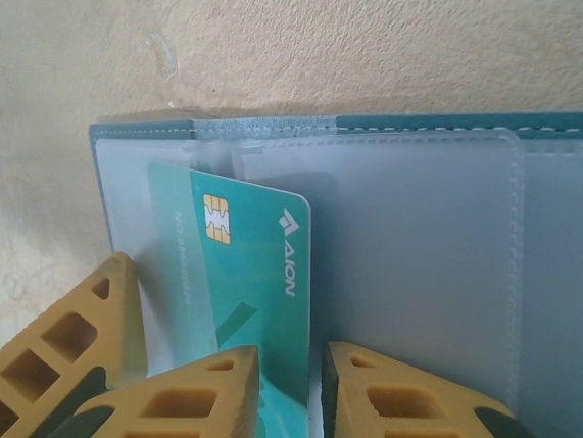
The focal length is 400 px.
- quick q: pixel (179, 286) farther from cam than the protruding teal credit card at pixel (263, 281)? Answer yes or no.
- Yes.
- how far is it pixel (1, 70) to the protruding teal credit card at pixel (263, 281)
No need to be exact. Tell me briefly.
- roughly 7 in
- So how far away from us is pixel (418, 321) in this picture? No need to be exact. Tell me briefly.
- Approximately 3 in.
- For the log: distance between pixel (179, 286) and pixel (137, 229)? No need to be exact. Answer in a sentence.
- It comes to 1 in.
